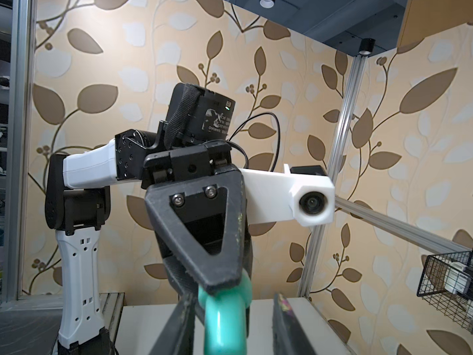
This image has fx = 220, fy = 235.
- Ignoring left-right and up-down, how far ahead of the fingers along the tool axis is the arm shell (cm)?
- approx. 24.7 centimetres
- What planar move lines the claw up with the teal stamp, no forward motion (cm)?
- 0.5 centimetres to the left / 0.6 centimetres down
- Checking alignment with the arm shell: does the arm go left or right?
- left
